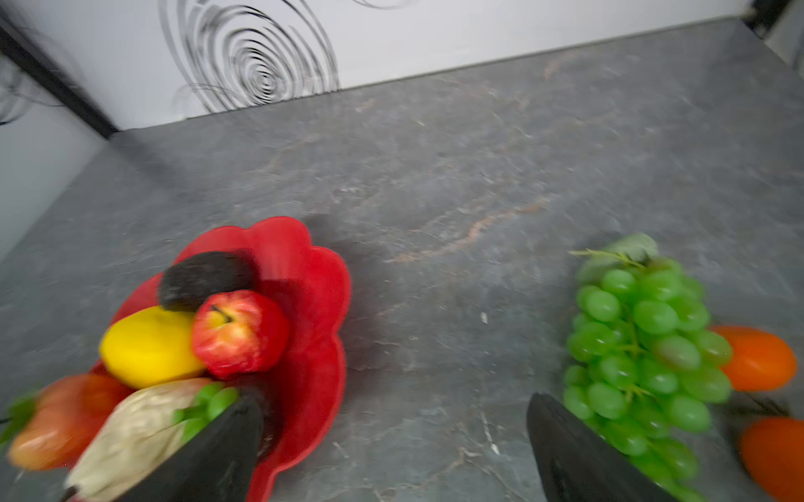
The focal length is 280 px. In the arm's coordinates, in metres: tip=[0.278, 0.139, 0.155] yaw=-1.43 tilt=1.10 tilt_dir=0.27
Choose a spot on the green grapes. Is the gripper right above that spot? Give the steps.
Green grapes: pixel (640, 348)
Going straight down, the gripper lands at: (439, 438)
Gap right in the image: about 0.127 m
Gap up in the image: about 0.036 m
Image right, in the arm's axes = (cos(yaw), sin(yaw)) = (cos(-1.43), sin(-1.43)) = (0.140, -0.990)
Image up, in the arm's axes = (-sin(yaw), cos(yaw)) = (0.990, 0.140)
Move = gap right * image right + gap up * image up = 0.127 * (0.140, -0.990) + 0.036 * (0.990, 0.140) = (0.053, -0.121) m
Goal = tip + move = (0.278, 0.139) + (0.053, -0.121) = (0.331, 0.018) m
Length of the move = sqrt(0.053^2 + (-0.121)^2) = 0.132 m
Lined up (within 0.02 m)? 0.132 >= 0.02, so no
